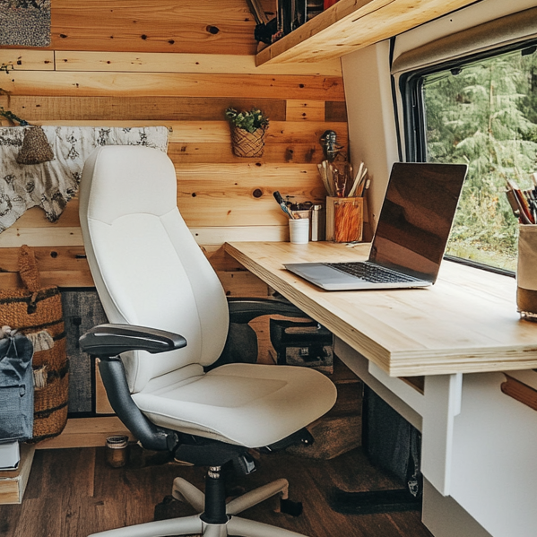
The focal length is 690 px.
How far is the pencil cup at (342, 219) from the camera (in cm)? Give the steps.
Edge pixels: (345, 197), (345, 242)
True size ≈ 19.0 cm
Size in the image = 242 − 197 = 45 px
Distance = focal length × true size / size in the image = 690 × 19.0 / 45 = 291.3 cm
